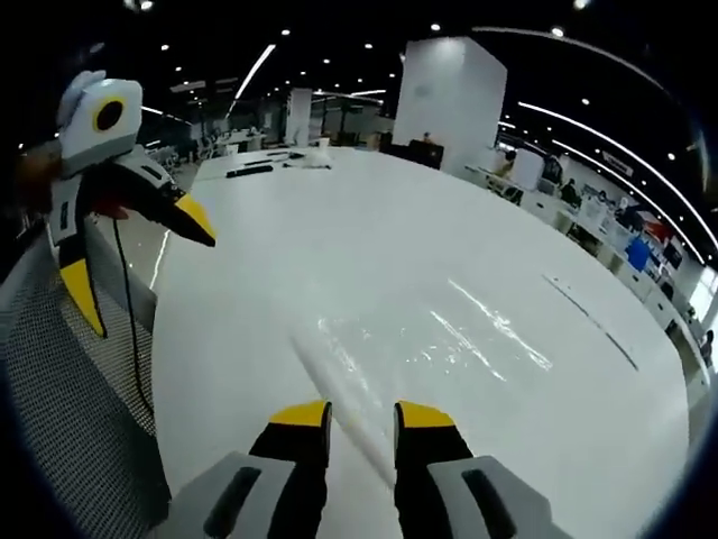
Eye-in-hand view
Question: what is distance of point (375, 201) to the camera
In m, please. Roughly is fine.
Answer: 0.53

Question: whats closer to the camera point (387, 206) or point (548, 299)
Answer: point (548, 299)

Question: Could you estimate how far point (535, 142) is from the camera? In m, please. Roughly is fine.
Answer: 3.25

